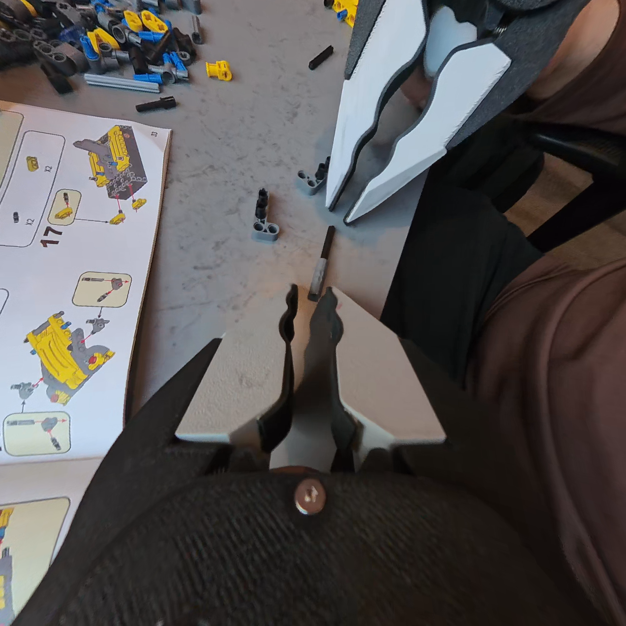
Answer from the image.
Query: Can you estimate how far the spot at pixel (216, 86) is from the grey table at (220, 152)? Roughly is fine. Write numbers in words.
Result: five centimetres
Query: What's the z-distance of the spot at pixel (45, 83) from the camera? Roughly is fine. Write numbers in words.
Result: fifteen centimetres
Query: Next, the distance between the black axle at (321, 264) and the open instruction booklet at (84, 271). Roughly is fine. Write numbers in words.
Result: twelve centimetres
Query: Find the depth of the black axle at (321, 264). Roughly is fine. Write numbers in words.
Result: sixteen centimetres
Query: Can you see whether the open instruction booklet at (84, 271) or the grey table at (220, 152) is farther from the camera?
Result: the grey table
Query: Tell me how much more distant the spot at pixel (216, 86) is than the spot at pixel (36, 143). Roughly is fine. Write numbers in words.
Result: four centimetres
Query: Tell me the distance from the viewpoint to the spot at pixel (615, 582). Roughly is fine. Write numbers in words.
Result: seventeen centimetres
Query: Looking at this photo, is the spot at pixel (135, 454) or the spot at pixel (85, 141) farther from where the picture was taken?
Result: the spot at pixel (85, 141)
